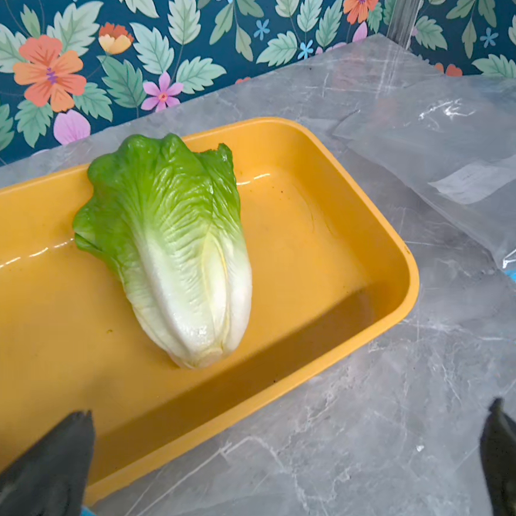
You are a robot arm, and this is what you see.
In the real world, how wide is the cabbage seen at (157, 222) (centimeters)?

11.0 centimeters

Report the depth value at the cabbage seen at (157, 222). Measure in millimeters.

303 millimeters

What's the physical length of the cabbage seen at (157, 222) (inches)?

6.8 inches

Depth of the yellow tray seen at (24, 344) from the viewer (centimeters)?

32.3 centimeters

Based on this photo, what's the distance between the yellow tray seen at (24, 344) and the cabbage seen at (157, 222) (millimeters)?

151 millimeters

